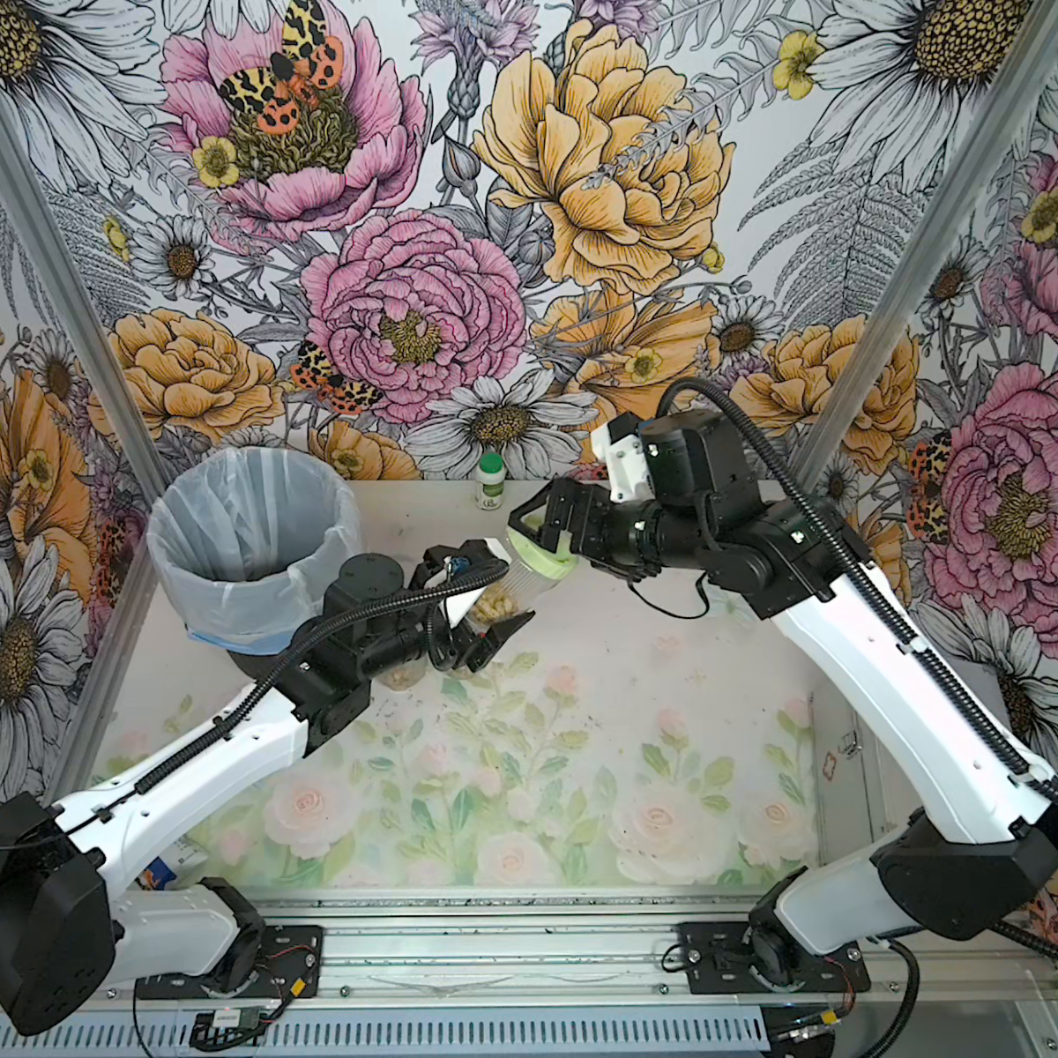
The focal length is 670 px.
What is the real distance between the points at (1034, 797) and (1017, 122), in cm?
81.8
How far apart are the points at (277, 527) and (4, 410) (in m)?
0.366
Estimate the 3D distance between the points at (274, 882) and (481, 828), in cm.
26.1
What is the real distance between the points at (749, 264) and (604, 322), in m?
0.213
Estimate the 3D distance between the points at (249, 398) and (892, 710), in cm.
100.6
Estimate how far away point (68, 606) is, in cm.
98.9
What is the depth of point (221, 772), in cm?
49.1
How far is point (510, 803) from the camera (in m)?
0.874
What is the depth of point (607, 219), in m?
0.910
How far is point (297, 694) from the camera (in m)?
0.558
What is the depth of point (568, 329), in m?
1.031
